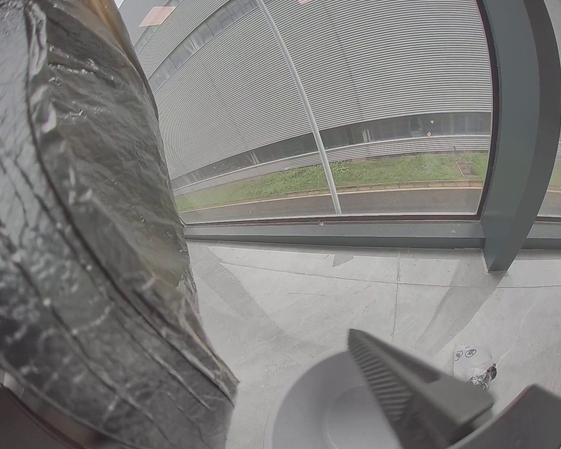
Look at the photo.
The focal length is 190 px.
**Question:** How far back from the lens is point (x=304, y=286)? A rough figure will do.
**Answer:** Its depth is about 57 centimetres.

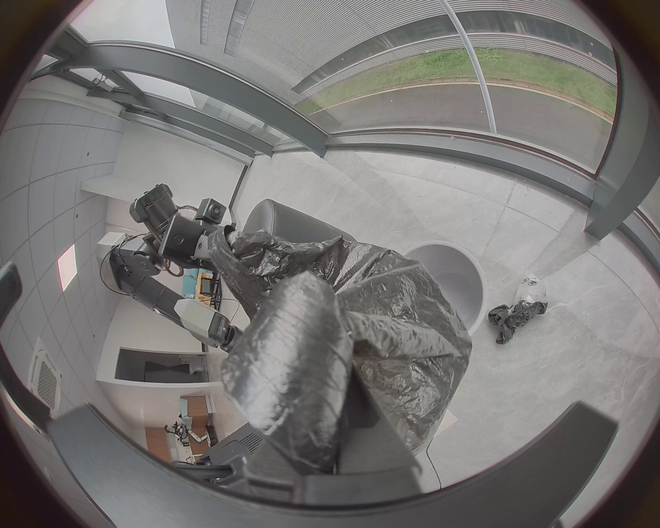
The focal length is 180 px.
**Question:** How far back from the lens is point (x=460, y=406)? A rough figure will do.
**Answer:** Its depth is about 38 centimetres.

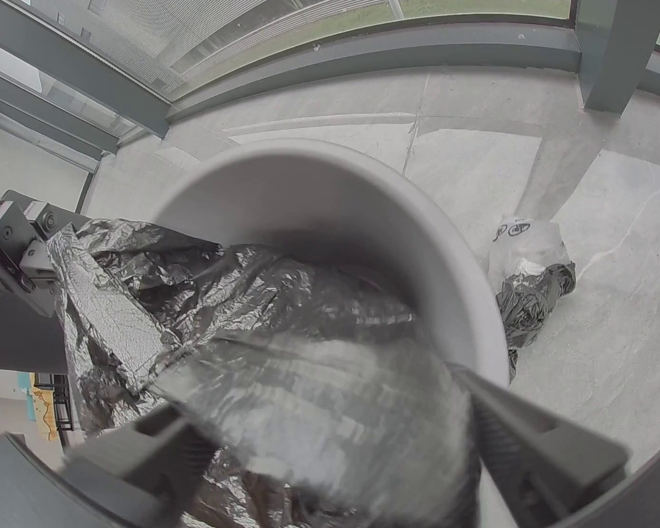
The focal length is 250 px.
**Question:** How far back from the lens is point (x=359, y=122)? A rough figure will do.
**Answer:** Its depth is about 39 centimetres.

